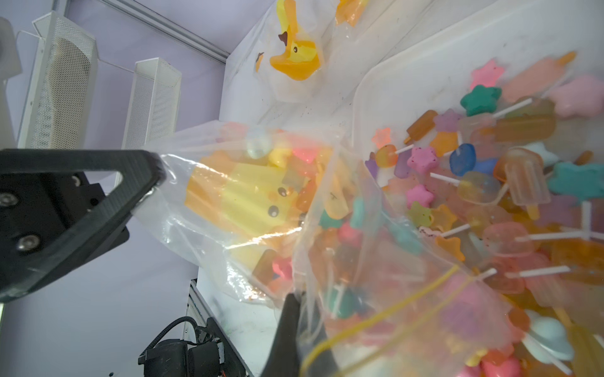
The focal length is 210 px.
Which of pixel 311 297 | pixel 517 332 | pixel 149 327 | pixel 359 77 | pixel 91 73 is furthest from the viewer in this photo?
pixel 149 327

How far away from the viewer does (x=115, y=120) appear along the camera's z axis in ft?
1.84

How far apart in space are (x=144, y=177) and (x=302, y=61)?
0.29m

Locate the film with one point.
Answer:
[254,196]

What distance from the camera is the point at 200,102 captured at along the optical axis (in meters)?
0.70

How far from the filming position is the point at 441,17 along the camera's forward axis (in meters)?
0.20

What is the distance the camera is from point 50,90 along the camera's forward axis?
15.49 inches

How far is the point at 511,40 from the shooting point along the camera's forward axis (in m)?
0.16

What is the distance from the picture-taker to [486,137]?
0.500 ft

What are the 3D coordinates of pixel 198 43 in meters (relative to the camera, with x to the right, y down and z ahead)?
(-0.314, -0.413, 0.667)

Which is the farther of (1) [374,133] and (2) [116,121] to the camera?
(2) [116,121]

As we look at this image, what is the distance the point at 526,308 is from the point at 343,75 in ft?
0.91

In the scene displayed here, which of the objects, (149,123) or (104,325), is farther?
(104,325)

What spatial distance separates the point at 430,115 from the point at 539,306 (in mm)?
144

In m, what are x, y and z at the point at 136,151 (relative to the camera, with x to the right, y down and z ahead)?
(-0.081, -0.015, 0.107)

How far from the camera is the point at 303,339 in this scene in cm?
6.8

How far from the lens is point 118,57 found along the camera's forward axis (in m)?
0.57

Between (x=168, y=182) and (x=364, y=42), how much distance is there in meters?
0.28
